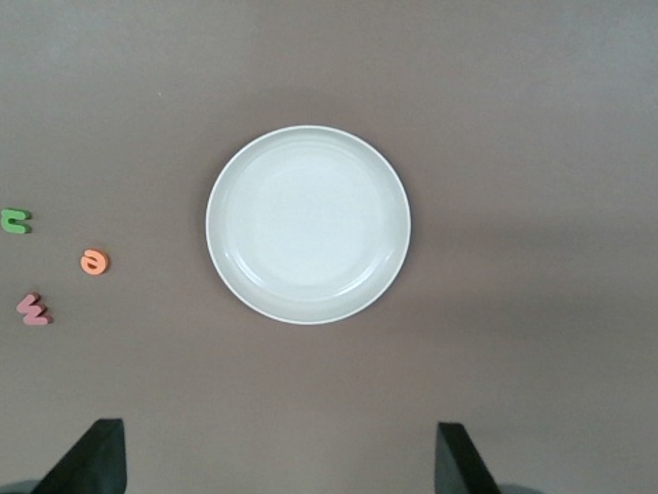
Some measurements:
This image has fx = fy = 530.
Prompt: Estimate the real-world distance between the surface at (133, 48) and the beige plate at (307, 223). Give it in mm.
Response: roughly 234 mm

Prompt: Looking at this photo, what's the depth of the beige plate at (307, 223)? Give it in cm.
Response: roughly 53.4 cm

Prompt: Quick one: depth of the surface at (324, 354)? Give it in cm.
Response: roughly 57.6 cm

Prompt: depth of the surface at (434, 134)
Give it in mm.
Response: roughly 518 mm

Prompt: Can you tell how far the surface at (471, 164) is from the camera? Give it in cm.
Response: roughly 52.7 cm

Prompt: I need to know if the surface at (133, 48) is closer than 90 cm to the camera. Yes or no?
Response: yes

